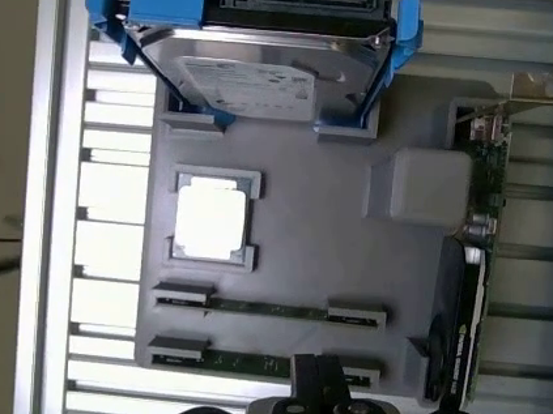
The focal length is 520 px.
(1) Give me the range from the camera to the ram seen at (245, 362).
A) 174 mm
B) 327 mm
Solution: B
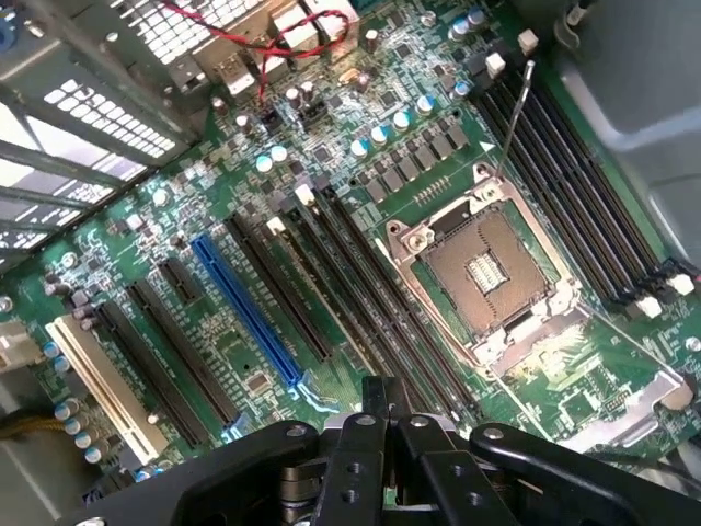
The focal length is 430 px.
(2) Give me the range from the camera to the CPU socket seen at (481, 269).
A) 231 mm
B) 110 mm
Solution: A
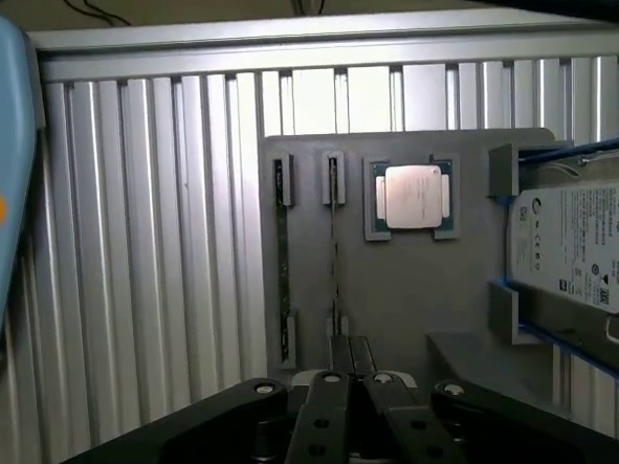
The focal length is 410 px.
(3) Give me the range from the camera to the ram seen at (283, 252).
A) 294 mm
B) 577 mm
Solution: A
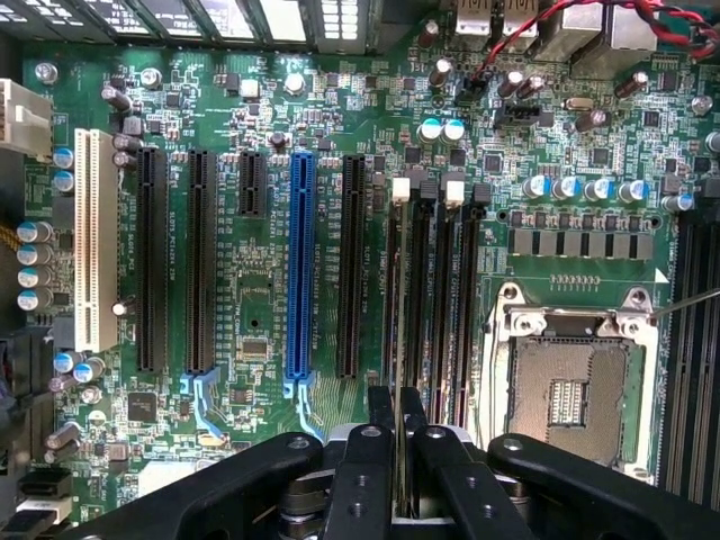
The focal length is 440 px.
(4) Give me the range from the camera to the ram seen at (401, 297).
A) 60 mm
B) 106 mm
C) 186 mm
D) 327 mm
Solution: C
